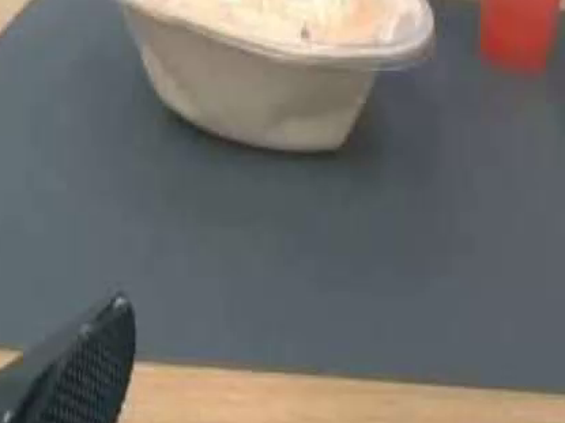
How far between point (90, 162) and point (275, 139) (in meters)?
0.102

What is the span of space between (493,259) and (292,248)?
0.103 m

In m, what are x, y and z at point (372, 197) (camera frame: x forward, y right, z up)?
(0.364, 0.050, 0.005)

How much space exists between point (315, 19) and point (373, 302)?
18.5cm

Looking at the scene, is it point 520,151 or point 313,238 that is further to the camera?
point 520,151

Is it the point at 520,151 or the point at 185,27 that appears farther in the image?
the point at 520,151

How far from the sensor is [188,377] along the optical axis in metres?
0.267

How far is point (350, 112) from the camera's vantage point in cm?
37.3

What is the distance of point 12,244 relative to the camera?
32.2 cm

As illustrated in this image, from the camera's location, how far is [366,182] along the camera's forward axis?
375mm

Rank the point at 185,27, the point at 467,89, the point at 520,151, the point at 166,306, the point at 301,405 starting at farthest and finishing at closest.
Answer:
the point at 467,89
the point at 520,151
the point at 185,27
the point at 166,306
the point at 301,405

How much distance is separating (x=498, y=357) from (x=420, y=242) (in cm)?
7.1

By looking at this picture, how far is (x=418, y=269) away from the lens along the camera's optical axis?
0.322 meters

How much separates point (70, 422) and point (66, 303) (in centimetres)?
20.8

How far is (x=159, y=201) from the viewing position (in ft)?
1.157

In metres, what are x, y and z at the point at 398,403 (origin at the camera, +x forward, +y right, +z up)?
(0.262, 0.047, -0.058)

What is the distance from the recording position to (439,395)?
0.266 metres

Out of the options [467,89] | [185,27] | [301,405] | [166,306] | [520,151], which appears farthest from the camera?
[467,89]

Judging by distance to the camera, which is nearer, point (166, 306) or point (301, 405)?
point (301, 405)

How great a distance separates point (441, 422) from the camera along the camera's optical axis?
25.6 cm

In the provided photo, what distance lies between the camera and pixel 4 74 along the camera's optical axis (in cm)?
44.5

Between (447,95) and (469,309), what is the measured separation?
0.615 ft

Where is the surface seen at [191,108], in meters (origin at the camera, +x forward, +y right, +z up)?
(0.388, -0.052, 0.044)
